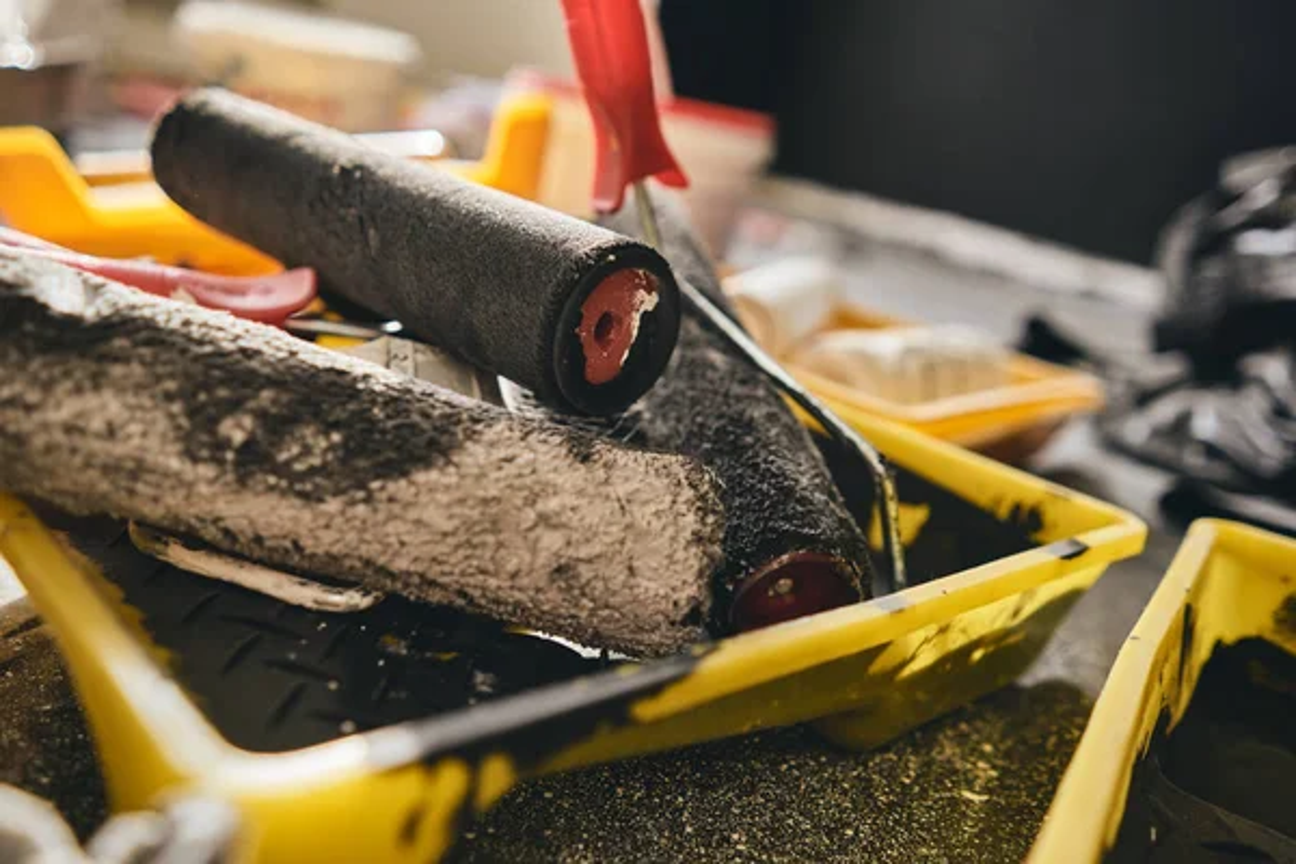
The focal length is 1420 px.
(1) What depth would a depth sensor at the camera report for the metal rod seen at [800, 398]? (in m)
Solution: 0.513 m
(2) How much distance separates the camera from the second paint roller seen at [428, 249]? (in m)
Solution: 0.471 m
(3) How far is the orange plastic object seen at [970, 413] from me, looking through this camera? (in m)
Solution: 0.669 m
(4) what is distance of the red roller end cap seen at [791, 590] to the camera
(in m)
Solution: 0.446 m
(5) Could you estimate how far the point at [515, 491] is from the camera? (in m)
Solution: 0.405 m
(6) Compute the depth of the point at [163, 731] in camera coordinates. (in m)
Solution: 0.329 m
